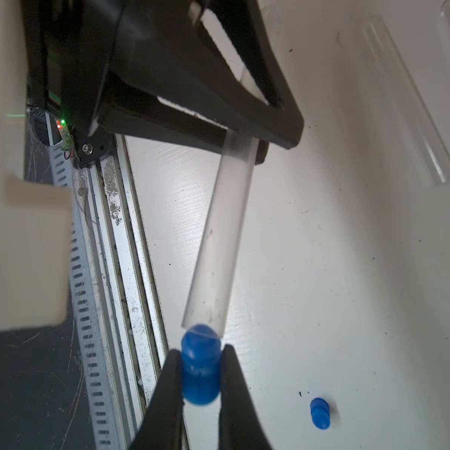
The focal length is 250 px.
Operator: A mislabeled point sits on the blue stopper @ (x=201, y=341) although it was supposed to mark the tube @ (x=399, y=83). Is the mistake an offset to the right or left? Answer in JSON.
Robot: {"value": "left"}
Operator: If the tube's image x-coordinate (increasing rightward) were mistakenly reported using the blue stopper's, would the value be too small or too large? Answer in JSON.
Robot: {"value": "too small"}
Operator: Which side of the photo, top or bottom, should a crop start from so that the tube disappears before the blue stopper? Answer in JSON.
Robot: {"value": "top"}
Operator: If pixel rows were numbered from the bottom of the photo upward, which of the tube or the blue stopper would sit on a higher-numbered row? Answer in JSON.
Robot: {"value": "the tube"}
